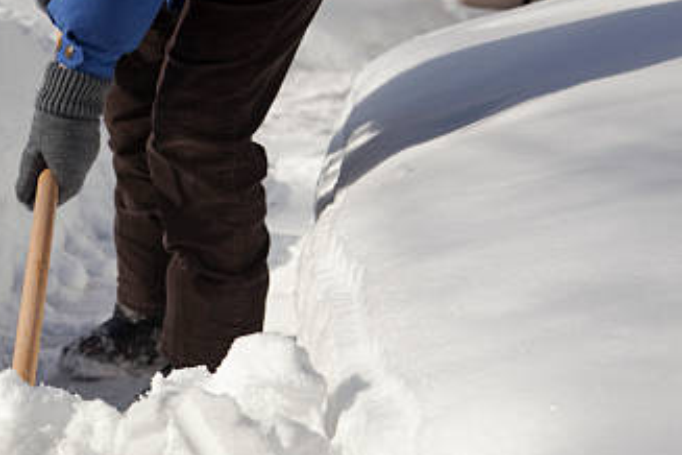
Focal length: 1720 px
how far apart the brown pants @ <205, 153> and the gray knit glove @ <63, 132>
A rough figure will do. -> Roughly 0.3 m.
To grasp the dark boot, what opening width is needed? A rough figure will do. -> My estimate is 0.1 m.
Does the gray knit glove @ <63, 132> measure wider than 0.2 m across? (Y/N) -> N
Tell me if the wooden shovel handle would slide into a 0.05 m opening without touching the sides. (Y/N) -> Y
